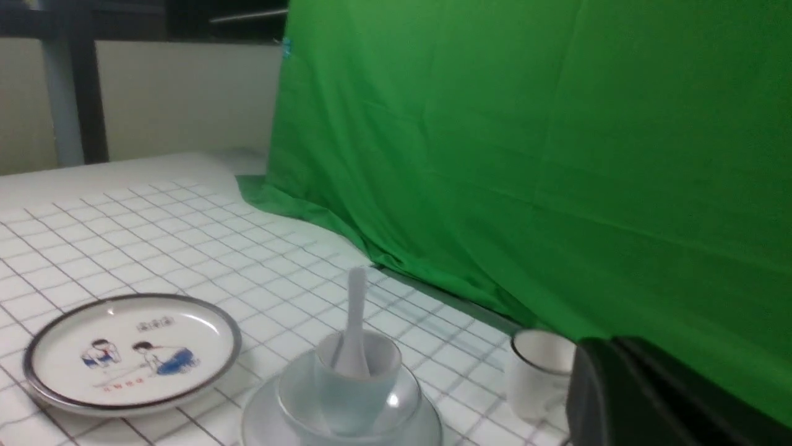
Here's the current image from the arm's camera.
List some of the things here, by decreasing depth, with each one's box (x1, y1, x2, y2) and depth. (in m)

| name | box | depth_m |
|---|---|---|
| green cloth | [239, 0, 792, 426] | 0.662 |
| round white tray | [24, 294, 241, 417] | 0.559 |
| white mug | [506, 330, 576, 431] | 0.524 |
| white plastic spoon | [334, 268, 370, 378] | 0.486 |

